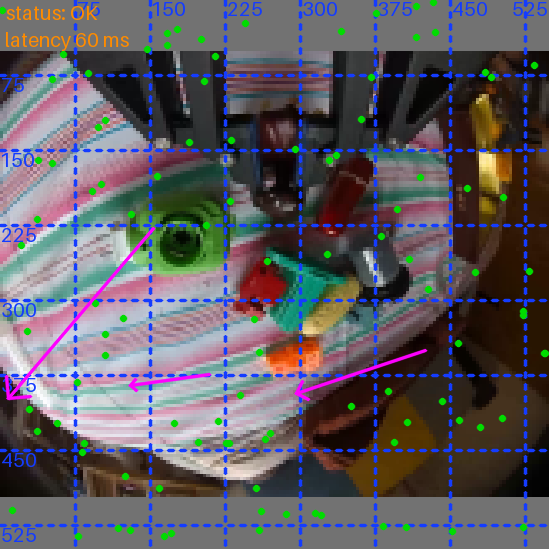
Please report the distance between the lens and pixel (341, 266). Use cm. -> 20.5
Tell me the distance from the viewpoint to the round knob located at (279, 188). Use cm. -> 9.8
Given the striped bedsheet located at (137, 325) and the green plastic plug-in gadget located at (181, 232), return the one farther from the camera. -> striped bedsheet
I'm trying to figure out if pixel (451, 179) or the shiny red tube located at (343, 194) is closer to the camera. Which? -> shiny red tube located at (343, 194)
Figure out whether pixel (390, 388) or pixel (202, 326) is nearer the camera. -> pixel (202, 326)
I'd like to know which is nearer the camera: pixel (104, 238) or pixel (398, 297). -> pixel (104, 238)
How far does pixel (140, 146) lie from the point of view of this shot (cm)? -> 10.4
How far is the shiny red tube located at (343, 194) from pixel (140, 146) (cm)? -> 15.2
